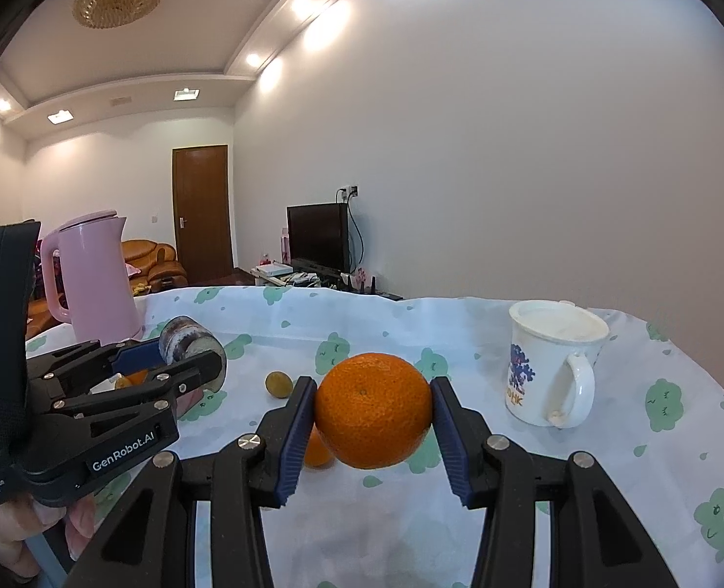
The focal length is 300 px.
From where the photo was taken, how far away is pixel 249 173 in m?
3.284

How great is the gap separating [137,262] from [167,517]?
4028mm

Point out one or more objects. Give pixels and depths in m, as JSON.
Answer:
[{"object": "white mug", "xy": [551, 368], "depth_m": 0.200}, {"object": "lone kumquat", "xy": [278, 384], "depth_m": 0.284}, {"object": "big orange", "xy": [372, 417], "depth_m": 0.094}]

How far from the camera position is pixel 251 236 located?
349.3 centimetres

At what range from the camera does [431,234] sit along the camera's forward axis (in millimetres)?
1449

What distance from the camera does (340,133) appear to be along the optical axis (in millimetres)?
1845

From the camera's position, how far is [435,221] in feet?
4.655

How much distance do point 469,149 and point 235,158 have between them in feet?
11.829

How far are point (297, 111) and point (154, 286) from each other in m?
2.355

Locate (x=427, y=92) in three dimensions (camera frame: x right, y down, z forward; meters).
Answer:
(0.322, -1.036, 1.260)

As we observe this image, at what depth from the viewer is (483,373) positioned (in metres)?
0.310

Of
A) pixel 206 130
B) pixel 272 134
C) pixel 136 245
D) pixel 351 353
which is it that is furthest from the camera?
pixel 206 130

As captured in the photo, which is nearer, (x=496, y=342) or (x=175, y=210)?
(x=496, y=342)

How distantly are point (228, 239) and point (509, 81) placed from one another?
13.536ft

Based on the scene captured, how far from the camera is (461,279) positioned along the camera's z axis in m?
1.354

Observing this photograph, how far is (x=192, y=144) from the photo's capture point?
346.7 cm

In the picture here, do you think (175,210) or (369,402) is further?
(175,210)

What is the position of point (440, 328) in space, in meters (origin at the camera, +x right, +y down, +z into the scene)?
(0.095, 0.042, 0.354)
